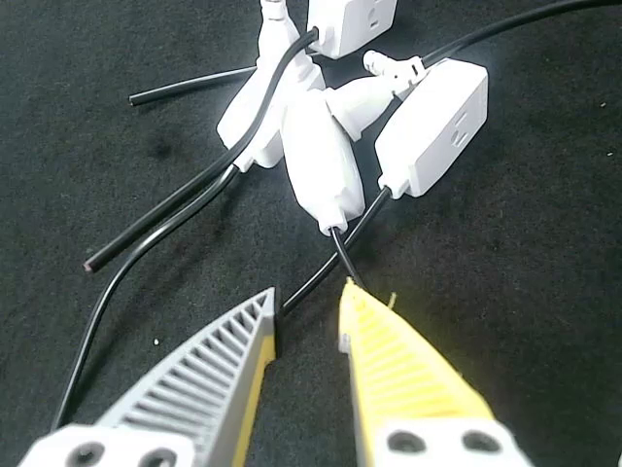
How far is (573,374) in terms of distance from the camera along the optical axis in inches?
5.75

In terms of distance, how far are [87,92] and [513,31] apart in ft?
0.730

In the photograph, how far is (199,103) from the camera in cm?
22.8

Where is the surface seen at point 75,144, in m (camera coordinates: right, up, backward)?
(-0.119, 0.044, -0.234)

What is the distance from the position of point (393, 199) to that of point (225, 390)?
11.8cm

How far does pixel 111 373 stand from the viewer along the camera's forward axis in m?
0.178

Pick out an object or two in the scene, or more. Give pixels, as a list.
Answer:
- black cord [316, 279]

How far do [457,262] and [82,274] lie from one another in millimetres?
161

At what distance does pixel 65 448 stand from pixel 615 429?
0.155 metres

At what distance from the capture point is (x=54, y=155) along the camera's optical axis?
0.233 meters

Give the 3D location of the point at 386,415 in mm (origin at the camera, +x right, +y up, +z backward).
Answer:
(16, -36, -85)

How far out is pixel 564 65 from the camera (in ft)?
0.638

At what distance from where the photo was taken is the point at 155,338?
0.180m

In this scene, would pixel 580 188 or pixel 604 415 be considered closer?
pixel 604 415

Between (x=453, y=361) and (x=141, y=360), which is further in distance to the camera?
(x=141, y=360)

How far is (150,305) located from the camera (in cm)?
18.7

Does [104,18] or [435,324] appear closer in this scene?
[435,324]

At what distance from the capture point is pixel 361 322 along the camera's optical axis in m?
0.113
